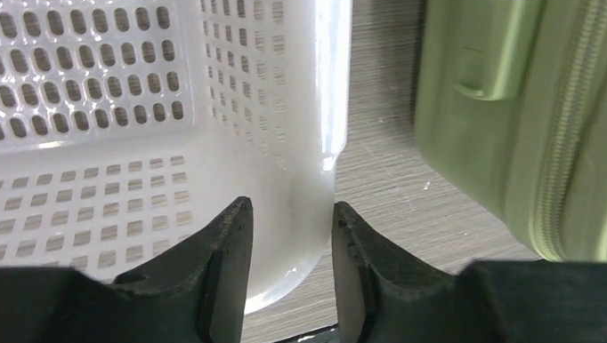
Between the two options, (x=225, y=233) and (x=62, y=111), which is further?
(x=62, y=111)

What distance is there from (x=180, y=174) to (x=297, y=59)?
10.2cm

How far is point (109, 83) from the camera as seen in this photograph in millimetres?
181

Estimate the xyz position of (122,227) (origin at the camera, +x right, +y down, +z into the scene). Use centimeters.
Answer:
(-7.5, 2.3, 15.7)

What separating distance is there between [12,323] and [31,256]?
0.143 metres

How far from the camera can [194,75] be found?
0.622ft

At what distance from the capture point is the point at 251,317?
0.955ft

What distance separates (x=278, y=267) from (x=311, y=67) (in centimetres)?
6.6

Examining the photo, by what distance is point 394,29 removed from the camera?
0.229 meters

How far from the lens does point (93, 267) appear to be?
0.144 m

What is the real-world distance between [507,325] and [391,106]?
0.231 m

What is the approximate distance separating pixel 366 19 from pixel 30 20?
0.551 feet

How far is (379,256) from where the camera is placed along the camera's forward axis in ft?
0.287

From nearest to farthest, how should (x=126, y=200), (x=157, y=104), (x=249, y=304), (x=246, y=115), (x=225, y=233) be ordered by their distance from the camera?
1. (x=225, y=233)
2. (x=249, y=304)
3. (x=246, y=115)
4. (x=126, y=200)
5. (x=157, y=104)

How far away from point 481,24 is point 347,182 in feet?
0.421

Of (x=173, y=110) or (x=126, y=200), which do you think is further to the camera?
(x=173, y=110)

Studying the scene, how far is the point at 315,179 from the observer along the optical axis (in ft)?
0.382

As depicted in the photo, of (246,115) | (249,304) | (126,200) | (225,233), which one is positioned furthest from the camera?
(126,200)

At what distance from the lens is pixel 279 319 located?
30.1 centimetres

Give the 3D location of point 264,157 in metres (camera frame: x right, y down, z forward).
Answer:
(-0.014, -0.005, 0.138)

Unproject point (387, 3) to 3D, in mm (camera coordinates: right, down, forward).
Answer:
(49, -98, 221)

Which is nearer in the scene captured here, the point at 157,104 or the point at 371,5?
the point at 157,104

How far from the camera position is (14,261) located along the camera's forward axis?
144 mm
